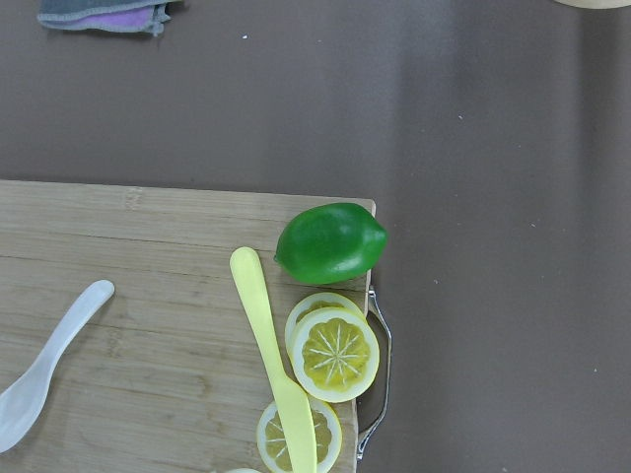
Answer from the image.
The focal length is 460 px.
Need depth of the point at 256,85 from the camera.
about 14 inches

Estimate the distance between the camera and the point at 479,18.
about 13 inches

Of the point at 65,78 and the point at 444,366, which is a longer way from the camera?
the point at 65,78

